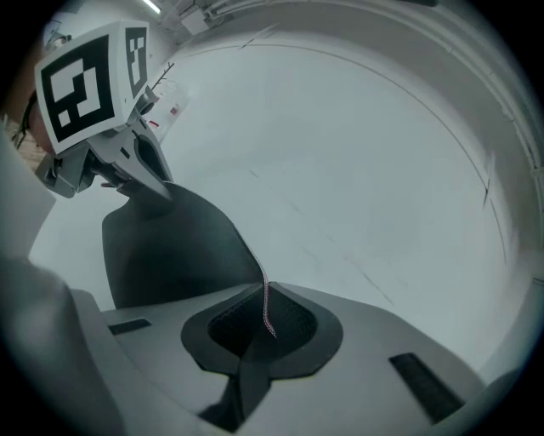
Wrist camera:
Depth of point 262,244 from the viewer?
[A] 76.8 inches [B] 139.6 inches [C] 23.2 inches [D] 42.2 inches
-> [C]
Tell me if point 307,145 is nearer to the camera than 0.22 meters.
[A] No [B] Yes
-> [A]
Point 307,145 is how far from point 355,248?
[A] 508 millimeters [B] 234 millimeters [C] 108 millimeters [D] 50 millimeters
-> [A]
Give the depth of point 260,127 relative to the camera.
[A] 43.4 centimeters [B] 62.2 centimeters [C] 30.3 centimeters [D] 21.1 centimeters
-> [B]
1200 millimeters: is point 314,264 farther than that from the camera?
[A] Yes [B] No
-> [B]
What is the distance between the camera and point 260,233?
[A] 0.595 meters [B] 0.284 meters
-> [A]
